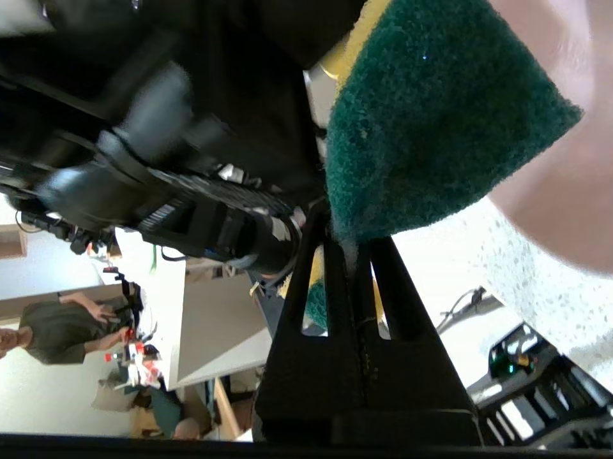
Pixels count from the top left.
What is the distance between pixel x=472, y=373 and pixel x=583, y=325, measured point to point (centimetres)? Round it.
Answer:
Around 92 centimetres.
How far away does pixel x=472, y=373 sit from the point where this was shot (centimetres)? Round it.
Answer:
Somewhere near 109 centimetres.
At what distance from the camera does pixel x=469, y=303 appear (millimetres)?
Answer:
Roughly 1072 millimetres.
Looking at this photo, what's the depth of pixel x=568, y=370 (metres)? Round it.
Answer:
Roughly 0.90 metres from the viewpoint.
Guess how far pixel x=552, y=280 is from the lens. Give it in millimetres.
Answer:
The depth is 287 millimetres.
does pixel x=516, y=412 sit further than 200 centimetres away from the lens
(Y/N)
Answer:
N
